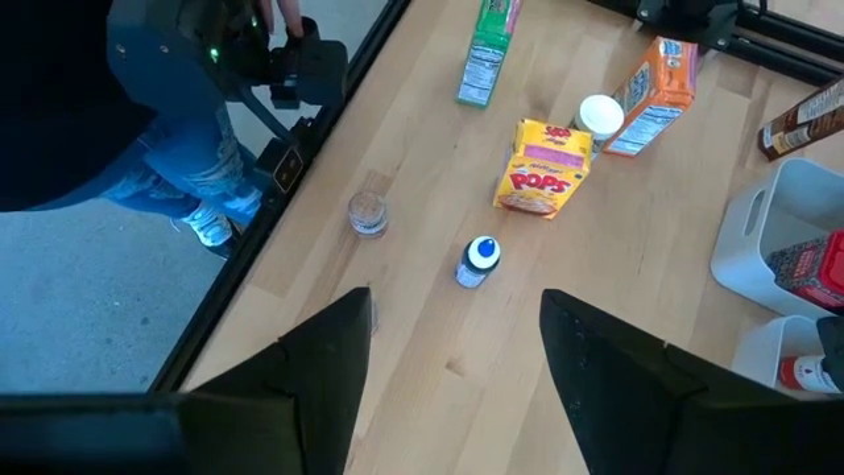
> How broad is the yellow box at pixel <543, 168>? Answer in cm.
7.3 cm.
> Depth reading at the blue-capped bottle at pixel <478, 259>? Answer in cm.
38.6 cm.
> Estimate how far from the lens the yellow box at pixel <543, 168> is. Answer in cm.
40.3 cm.
